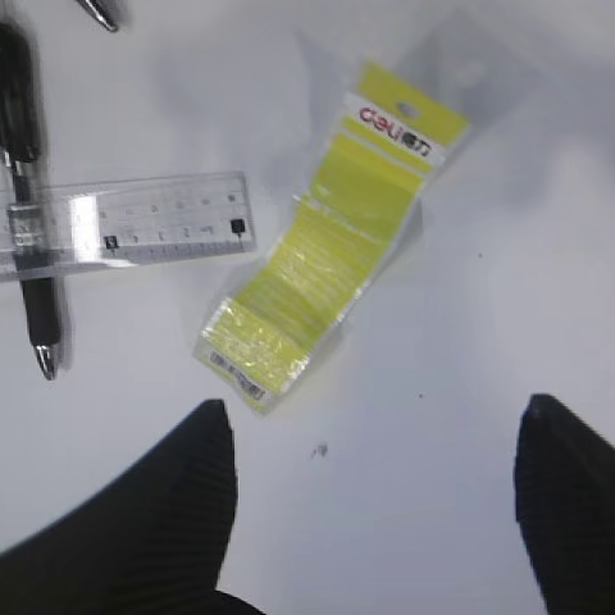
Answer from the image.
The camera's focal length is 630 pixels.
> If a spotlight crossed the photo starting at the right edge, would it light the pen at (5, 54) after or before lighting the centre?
after
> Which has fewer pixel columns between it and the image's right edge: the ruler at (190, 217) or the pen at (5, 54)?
the ruler
